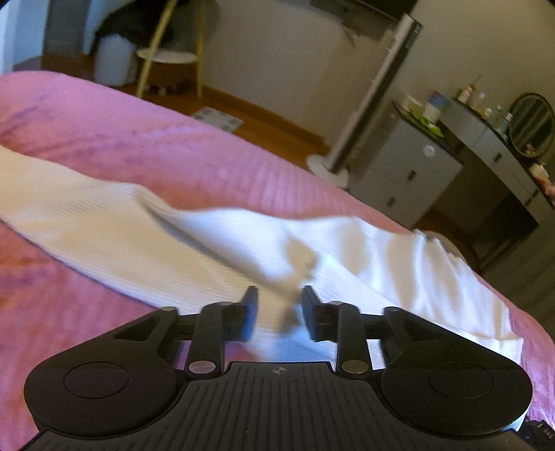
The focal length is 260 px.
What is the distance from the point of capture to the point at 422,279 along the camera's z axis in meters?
0.27

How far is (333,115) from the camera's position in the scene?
1.44m

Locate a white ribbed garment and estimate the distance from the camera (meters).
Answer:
[138, 225], 0.183 meters

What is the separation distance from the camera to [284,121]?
5.058 feet

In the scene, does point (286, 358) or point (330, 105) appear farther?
point (330, 105)

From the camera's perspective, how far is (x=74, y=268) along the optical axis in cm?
14.4

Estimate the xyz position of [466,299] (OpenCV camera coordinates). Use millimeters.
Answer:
(255, 96, 274)

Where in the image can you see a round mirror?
(532, 126)

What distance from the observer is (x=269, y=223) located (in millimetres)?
202

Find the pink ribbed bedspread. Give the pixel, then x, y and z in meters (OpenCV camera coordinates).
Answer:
(156, 138), at (-0.143, -0.105, 0.264)

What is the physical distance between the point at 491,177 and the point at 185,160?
180.3 centimetres

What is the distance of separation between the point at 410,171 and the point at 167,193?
113.2cm

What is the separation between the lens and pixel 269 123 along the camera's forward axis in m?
1.56

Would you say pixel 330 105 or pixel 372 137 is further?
pixel 330 105

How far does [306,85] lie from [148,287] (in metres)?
1.52

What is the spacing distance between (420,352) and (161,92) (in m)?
1.78

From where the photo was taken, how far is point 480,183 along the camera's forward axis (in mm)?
1300

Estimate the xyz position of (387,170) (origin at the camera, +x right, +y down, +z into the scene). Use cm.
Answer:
(50.3, -27.2, 110.8)

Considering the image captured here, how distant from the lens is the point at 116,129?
248 millimetres

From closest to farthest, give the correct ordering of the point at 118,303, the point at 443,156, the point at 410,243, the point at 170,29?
the point at 118,303 → the point at 410,243 → the point at 443,156 → the point at 170,29

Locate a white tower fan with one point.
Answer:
[367,104]
